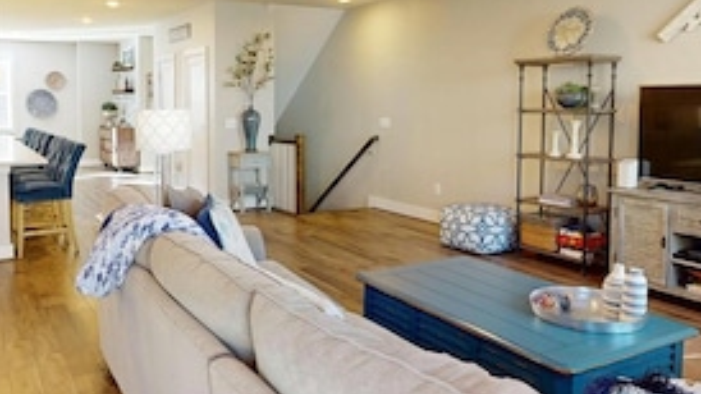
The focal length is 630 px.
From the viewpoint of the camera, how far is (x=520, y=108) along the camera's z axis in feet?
19.1

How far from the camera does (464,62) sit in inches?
252

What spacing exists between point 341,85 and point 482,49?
2.53m

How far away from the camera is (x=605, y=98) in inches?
207

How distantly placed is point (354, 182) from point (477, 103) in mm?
2340

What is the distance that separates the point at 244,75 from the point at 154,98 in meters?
3.31

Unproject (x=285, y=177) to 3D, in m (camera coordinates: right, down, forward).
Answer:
(-0.82, -0.26, 7.57)

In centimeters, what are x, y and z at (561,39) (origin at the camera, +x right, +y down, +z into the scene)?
(174, -134, 536)

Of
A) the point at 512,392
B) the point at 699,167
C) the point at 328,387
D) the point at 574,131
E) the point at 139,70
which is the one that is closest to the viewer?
the point at 512,392

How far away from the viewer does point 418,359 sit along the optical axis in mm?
1215

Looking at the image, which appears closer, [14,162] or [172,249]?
[172,249]

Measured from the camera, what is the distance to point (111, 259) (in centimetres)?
242

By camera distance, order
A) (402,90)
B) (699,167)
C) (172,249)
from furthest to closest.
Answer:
(402,90)
(699,167)
(172,249)

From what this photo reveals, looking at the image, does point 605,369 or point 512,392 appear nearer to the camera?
point 512,392

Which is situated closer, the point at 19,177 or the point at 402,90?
the point at 19,177

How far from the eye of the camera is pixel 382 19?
7485 millimetres

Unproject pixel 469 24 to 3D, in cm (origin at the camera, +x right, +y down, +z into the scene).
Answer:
(116, -175, 631)

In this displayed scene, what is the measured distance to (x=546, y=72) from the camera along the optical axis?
5.58 m

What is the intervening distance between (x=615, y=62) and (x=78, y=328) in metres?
4.31

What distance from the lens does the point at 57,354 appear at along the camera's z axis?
10.7 feet

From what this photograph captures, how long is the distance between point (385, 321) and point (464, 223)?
2691 mm

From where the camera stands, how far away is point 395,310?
3062 millimetres

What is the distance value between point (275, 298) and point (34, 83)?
1185 centimetres
